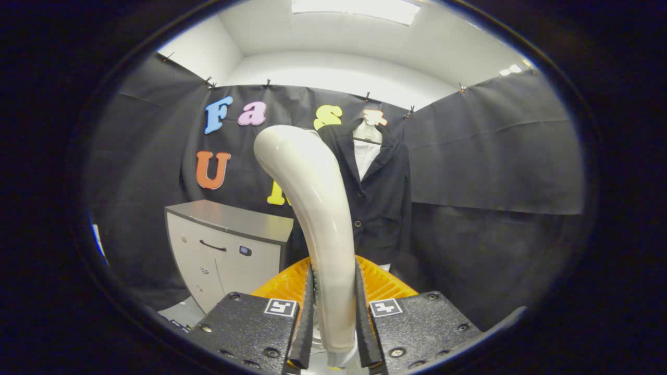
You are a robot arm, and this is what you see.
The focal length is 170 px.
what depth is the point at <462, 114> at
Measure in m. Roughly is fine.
0.55 m
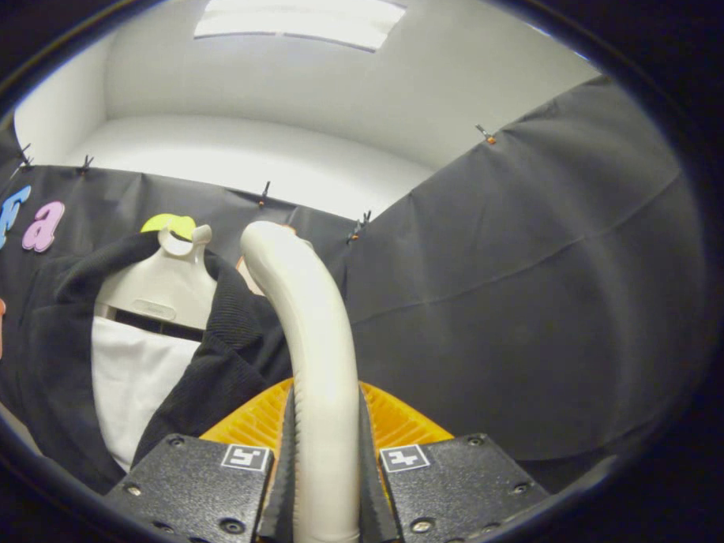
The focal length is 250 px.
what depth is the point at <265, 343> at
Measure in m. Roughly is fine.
0.22 m
